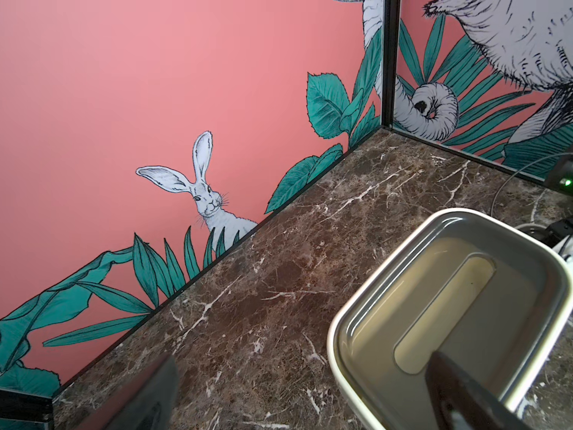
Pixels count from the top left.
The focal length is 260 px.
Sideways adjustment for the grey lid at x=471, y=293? 14.0 centimeters to the right.
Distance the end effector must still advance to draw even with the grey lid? 9.8 centimeters.
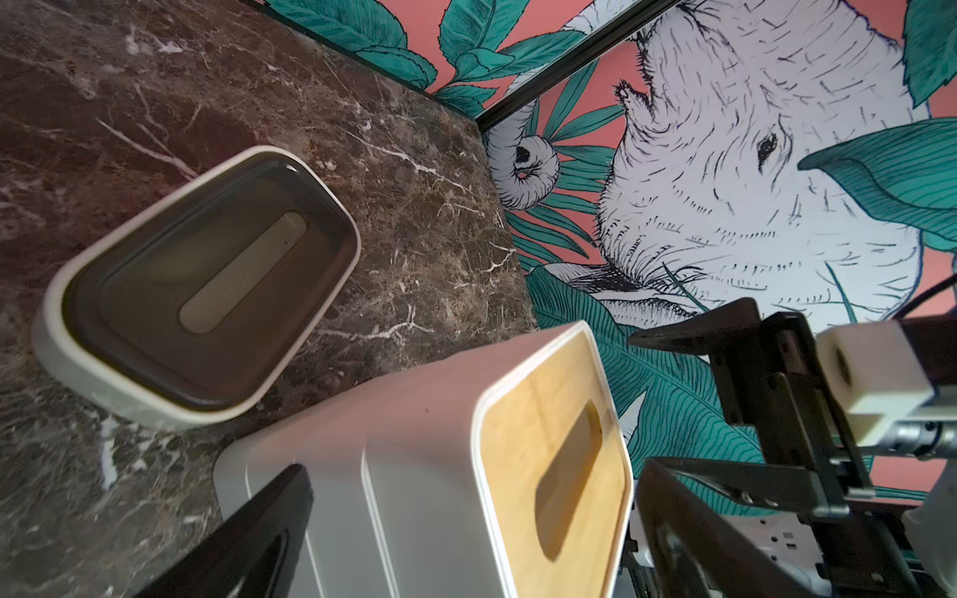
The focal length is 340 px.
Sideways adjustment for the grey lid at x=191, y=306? 17.6 centimeters to the left.
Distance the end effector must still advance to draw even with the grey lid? 12.3 centimeters.
